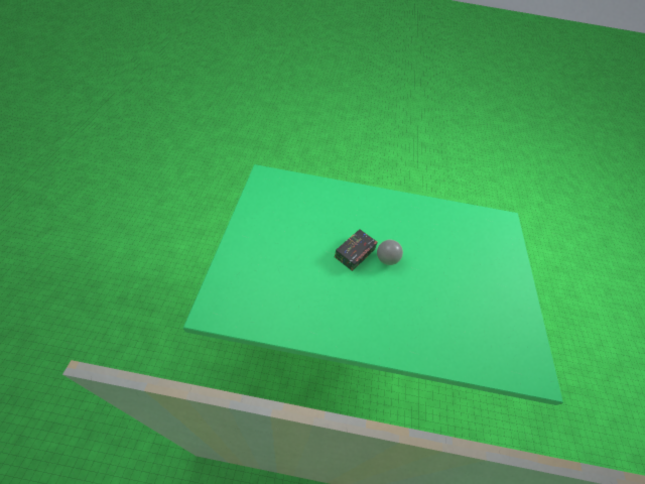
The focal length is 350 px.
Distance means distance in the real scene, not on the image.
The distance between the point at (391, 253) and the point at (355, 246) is 105 mm.
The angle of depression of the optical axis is 53 degrees.
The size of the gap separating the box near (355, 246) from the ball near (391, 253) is 10 mm.
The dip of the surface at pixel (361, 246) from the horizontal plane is 0 degrees.
